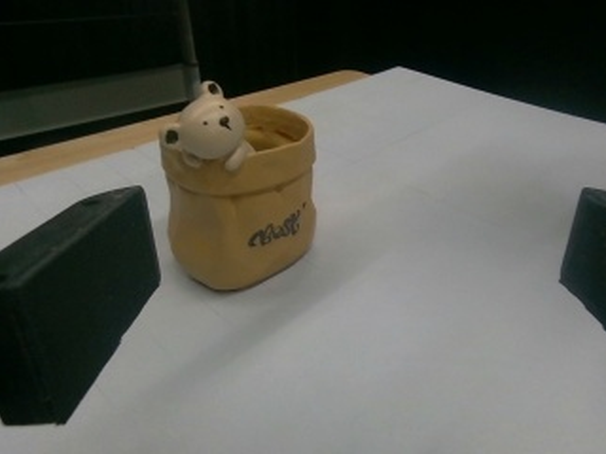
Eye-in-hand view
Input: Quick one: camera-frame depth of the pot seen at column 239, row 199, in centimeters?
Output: 19.3 centimeters
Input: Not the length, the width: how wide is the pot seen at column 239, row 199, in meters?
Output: 0.071 meters
